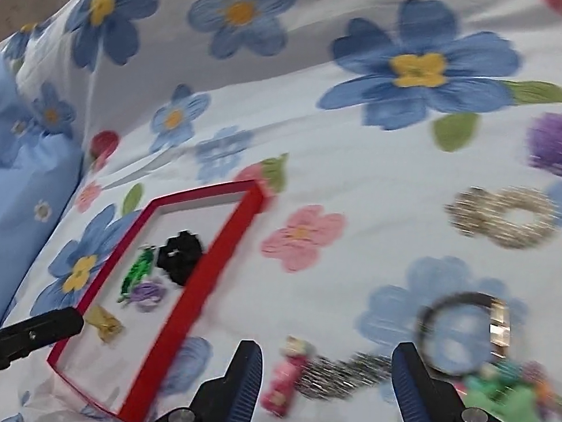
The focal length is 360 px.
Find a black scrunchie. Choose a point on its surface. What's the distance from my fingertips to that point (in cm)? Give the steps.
Where the fingertips would meet: at (326, 356), depth ≈ 12.9 cm
Black scrunchie: at (182, 251), depth ≈ 37.3 cm
Ahead = object depth − fingertip depth = 37.3 − 12.9 = 24.4 cm
Right of the fingertips ≈ -15.7 cm
Down from the fingertips ≈ -4.4 cm
Total distance = √(ahead² + right² + down²) = √(24.4² + (-15.7)² + (-4.4)²) = 29.3 cm
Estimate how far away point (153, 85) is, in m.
0.565
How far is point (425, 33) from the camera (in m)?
0.438
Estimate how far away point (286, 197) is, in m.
0.387
